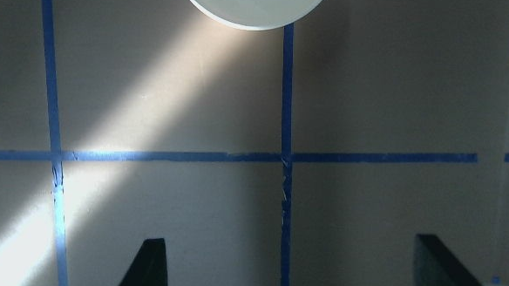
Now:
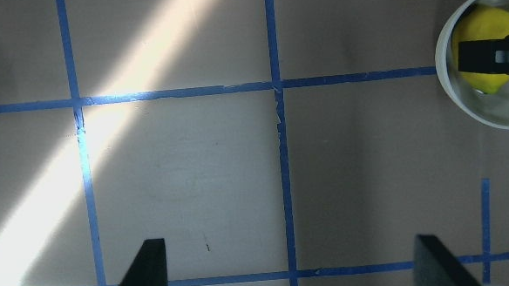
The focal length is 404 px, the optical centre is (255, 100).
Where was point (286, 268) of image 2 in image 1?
out of view
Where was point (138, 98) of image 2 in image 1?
[128, 157]
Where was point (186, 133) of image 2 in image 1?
[179, 201]
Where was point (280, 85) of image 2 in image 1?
[290, 159]
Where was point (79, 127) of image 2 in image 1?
[57, 184]
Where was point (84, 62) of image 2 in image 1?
[69, 111]
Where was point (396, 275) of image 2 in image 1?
out of view
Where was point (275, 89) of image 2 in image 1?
[284, 162]
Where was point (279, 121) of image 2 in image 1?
[284, 198]
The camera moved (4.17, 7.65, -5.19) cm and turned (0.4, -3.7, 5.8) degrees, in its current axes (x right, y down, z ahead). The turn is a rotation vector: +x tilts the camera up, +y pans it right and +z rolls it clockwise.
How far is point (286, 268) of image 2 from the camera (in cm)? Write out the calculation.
Match in image 1: out of view, so can't triangulate
Depth by eye ≈ 50.3 cm
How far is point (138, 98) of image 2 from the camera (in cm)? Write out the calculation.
Match in image 1: (128, 157)
Lens distortion: small
With the camera's turn undone = (128, 157) rotated by (-0.4, 3.7, -5.8) degrees = (162, 170)
Parallax in y = 170 − 98 = 72 px
Pixels from centre = 170 − 100 = 70 px
Depth = (focal length × move down − pixels from centre × move ahead) ÷ parallax = (404 × 7.65 − 70 × (-5.19)) ÷ 72 = (3090.6 − (-363.3)) ÷ 72 = 3453.9 ÷ 72 = 48.0 cm
